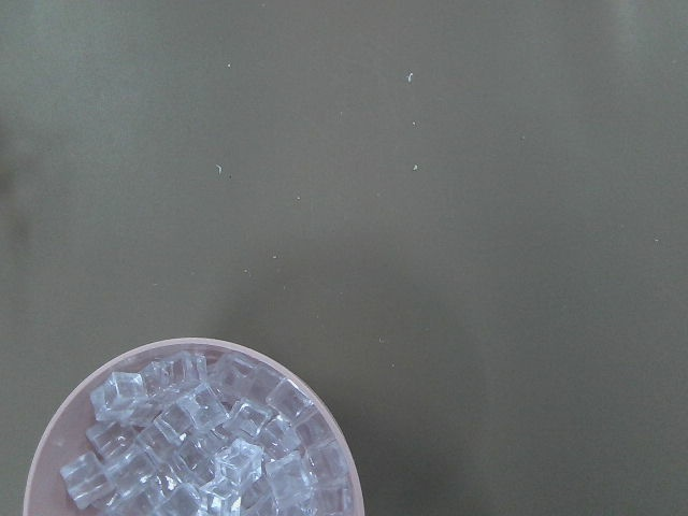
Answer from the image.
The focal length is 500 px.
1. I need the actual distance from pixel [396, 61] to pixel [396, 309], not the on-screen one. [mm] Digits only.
192
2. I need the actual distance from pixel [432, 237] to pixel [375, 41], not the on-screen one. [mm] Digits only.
162
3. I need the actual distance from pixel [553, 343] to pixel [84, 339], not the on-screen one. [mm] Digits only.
357
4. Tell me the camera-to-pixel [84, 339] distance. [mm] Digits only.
398
